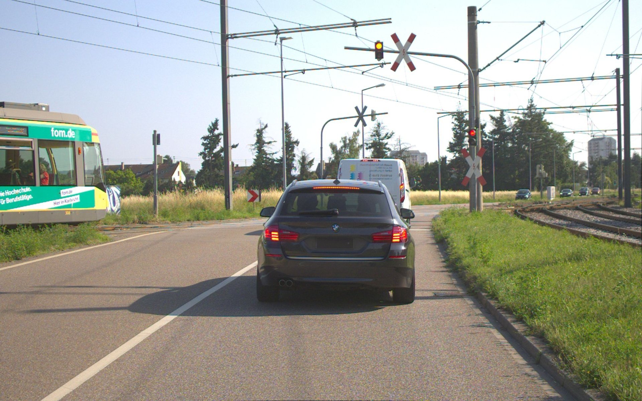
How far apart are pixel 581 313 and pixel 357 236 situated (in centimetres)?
311

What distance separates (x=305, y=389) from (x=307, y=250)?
444cm

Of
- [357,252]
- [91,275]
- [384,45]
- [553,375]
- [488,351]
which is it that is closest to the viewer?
[553,375]

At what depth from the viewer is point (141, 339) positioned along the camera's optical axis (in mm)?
10647

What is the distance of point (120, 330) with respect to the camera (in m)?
11.2

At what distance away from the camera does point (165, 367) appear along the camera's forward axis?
9.05 meters

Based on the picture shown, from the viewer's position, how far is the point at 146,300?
45.3 feet

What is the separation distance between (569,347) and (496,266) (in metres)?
7.26

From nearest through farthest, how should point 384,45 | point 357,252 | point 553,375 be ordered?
point 553,375 < point 357,252 < point 384,45

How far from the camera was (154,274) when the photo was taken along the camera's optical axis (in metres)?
17.4

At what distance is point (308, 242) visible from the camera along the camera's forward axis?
1251 cm

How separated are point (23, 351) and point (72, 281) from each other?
619 cm

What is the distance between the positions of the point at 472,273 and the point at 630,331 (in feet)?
26.0

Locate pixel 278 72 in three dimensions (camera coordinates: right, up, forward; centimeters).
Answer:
(-165, 499, 4615)

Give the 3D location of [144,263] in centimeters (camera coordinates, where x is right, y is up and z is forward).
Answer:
(-293, -111, 1926)

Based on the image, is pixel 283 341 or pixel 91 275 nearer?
pixel 283 341

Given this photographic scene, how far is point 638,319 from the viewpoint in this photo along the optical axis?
9742 millimetres

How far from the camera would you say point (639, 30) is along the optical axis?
2583 inches

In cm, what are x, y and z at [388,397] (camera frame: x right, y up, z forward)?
(48, -137, 787)

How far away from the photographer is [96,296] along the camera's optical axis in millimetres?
14260

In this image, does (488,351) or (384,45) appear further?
(384,45)

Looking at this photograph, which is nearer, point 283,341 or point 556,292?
point 283,341

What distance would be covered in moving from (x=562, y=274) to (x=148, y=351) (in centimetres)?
585
